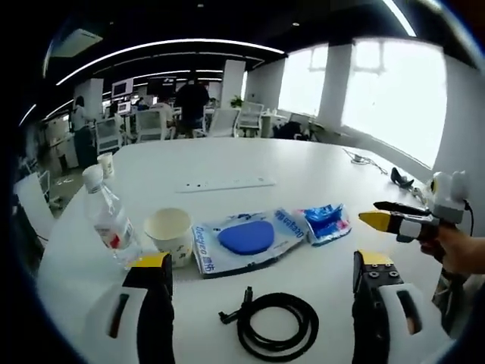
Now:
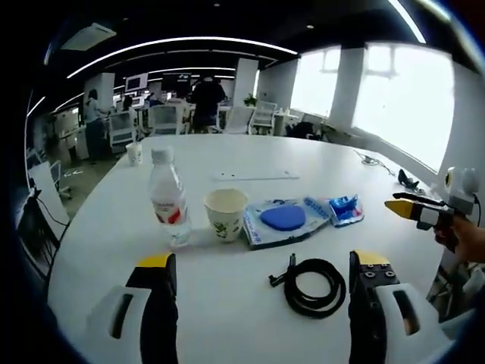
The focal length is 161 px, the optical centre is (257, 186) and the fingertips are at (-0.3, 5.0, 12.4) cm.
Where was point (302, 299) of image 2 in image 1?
[259, 342]
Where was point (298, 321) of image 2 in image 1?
out of view
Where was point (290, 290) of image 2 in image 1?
[244, 330]
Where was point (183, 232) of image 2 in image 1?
[130, 256]
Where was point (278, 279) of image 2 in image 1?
[230, 316]
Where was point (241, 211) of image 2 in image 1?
[185, 236]
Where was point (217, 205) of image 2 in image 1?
[156, 230]
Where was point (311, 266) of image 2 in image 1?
[273, 301]
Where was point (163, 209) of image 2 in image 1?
[102, 234]
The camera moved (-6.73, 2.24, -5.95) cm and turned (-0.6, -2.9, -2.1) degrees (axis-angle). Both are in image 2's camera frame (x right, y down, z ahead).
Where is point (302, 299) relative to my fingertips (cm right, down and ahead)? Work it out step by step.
Same point in image 1: (259, 342)
Lens distortion: too large to triangulate
Estimated depth ~ 19.0 cm
Right of the camera ~ 6.8 cm
Down from the camera ~ 16.8 cm
Offset = (right, down, depth) - fingertips = (6.8, 16.8, 19.0) - (-0.3, 5.0, 12.4) = (7.1, 11.8, 6.6) cm
Between the fingers? no
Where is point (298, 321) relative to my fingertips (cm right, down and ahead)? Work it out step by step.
Same point in image 1: out of view, so can't triangulate
Estimated depth ~ 16.3 cm
Right of the camera ~ 5.8 cm
Down from the camera ~ 19.3 cm
Offset = (right, down, depth) - fingertips = (5.8, 19.3, 16.3) - (-0.3, 5.0, 12.4) = (6.1, 14.3, 3.9) cm
Between the fingers? no
